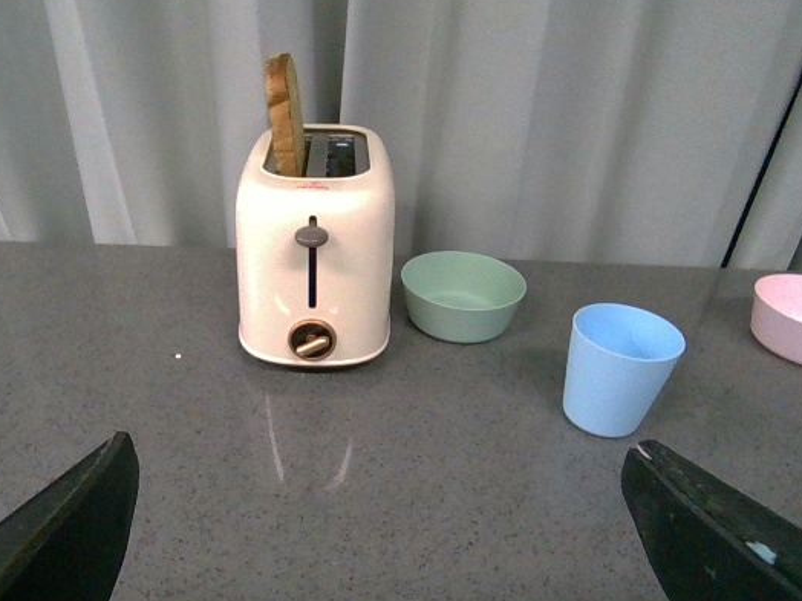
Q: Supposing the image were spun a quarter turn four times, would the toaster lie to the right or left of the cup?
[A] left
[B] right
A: [A]
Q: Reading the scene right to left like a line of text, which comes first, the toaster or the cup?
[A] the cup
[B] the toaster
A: [A]
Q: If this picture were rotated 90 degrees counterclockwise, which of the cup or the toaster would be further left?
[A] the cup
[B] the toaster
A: [B]
